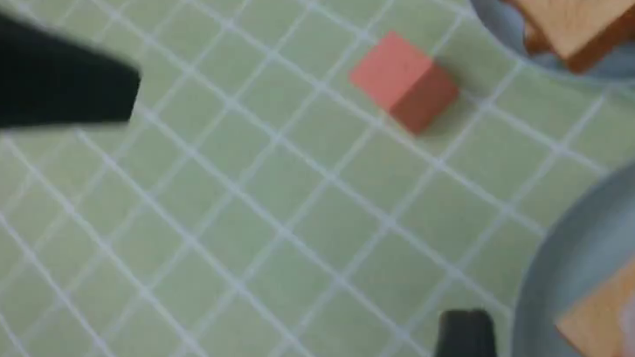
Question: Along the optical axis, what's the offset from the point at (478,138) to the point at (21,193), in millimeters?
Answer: by 185 millimeters

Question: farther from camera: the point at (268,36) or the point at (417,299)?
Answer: The point at (268,36) is farther.

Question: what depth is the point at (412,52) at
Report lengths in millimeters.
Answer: 392 millimeters.

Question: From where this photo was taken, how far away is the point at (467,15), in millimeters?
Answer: Its depth is about 423 millimeters.

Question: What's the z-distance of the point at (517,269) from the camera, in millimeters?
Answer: The point at (517,269) sits about 356 millimeters away.

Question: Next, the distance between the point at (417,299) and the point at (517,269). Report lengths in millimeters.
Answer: About 52 millimeters.

